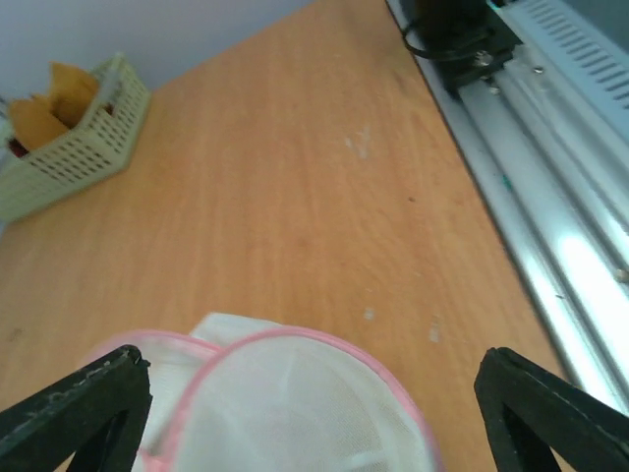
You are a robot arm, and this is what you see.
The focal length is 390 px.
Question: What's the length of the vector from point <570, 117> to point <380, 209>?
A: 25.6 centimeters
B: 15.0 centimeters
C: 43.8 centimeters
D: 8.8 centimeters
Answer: B

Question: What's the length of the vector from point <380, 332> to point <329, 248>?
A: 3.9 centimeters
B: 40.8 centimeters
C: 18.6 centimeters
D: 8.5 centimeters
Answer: D

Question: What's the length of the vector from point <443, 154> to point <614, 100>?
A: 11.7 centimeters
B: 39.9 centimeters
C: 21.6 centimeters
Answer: A

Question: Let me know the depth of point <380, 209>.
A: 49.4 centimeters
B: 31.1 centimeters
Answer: B

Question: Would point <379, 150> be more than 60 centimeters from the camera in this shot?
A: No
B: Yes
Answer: A

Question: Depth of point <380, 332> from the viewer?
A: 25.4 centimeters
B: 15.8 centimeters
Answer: A

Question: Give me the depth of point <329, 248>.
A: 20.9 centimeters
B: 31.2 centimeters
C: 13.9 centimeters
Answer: B

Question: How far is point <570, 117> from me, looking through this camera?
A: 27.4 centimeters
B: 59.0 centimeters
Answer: A

